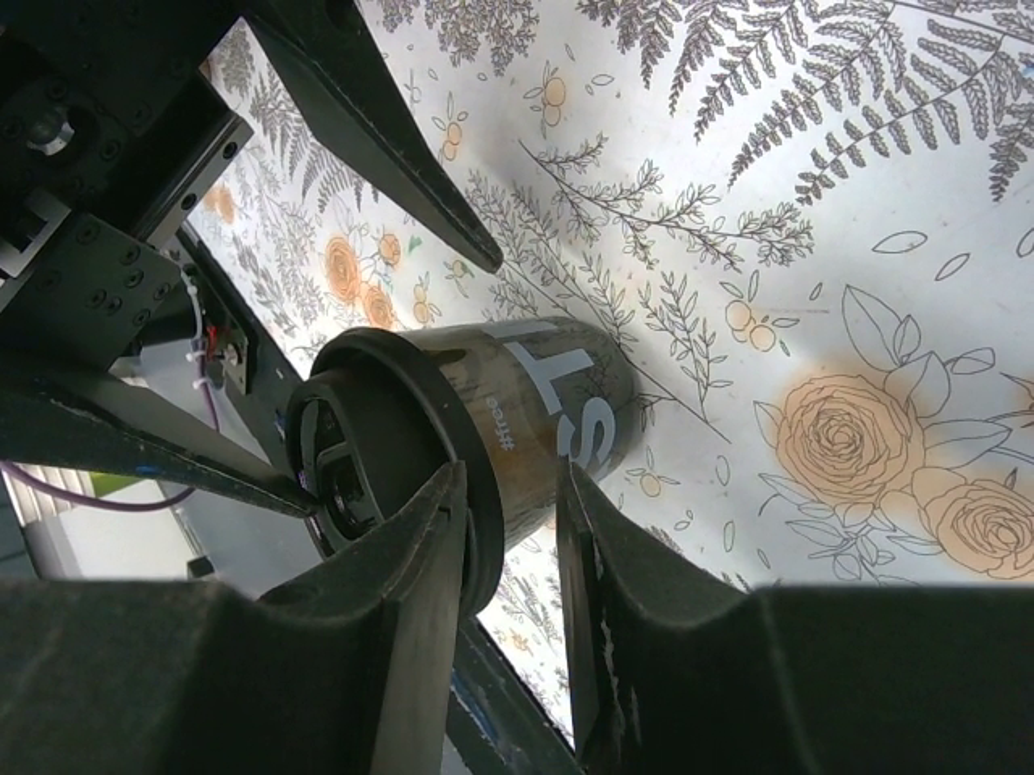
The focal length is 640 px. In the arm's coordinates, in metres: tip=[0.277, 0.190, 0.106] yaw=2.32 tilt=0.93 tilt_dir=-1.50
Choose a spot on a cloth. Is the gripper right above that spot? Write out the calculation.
Cloth: pixel (773, 192)
Spot straight below the gripper: (721, 385)
Error right in the image ≈ 0.011 m
Error up in the image ≈ 0.061 m
Image right, in the arm's axes = (cos(yaw), sin(yaw)) = (cos(2.32), sin(2.32)) = (-0.681, 0.732)
Image up, in the arm's axes = (-sin(yaw), cos(yaw)) = (-0.732, -0.681)
Move = error right × image right + error up × image up = 0.011 × (-0.681, 0.732) + 0.061 × (-0.732, -0.681) = (-0.052, -0.033) m
New position = tip + move = (0.277, 0.190) + (-0.052, -0.033) = (0.225, 0.157) m
Distance to move = √((-0.052)² + (-0.033)²) = 0.062 m
Lined up (within 0.02 m)? 0.062 ≥ 0.02, so no
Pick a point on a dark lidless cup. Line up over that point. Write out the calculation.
Dark lidless cup: pixel (511, 396)
Spot straight below the gripper: (721, 385)
Error right in the image ≈ -0.026 m
Error up in the image ≈ 0.008 m
Image right, in the arm's axes = (cos(yaw), sin(yaw)) = (cos(2.32), sin(2.32)) = (-0.681, 0.732)
Image up, in the arm's axes = (-sin(yaw), cos(yaw)) = (-0.732, -0.681)
Move = error right × image right + error up × image up = -0.026 × (-0.681, 0.732) + 0.008 × (-0.732, -0.681) = (0.012, -0.024) m
New position = tip + move = (0.277, 0.190) + (0.012, -0.024) = (0.289, 0.166) m
Distance to move = √(0.012² + (-0.024)²) = 0.027 m
Lined up before moving (within 0.02 m)? 0.027 ≥ 0.02, so no
